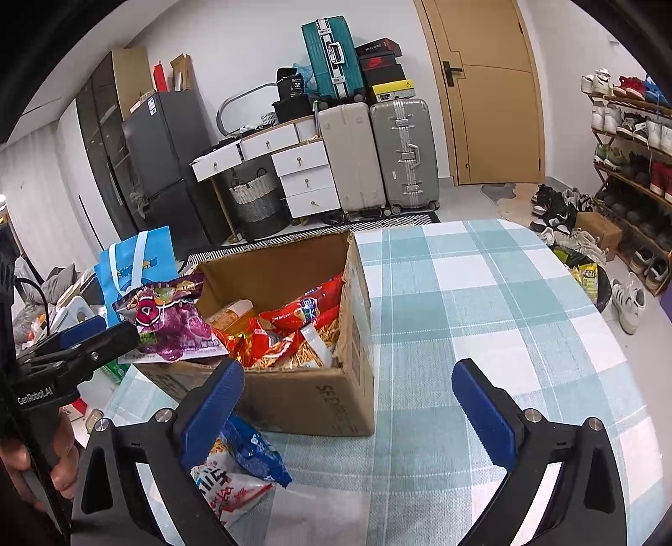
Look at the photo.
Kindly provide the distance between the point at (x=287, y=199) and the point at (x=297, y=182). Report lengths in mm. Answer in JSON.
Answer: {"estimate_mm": 142}
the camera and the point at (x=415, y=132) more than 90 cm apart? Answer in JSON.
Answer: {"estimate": true}
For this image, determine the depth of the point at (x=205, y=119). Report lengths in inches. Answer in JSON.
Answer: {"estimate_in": 64.3}
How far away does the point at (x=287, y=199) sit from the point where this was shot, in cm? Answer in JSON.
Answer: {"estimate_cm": 165.3}
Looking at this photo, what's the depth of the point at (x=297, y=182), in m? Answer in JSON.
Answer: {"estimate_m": 1.576}
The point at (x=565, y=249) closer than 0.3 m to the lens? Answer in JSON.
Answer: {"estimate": false}
